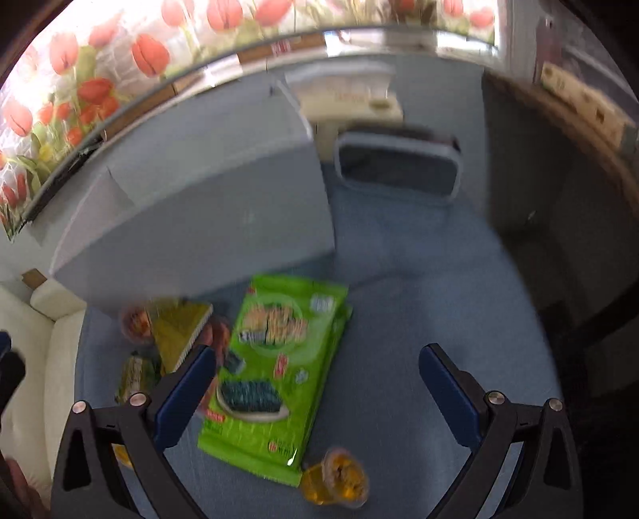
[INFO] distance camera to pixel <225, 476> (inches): 5
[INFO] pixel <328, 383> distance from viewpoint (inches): 7
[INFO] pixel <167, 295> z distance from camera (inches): 8
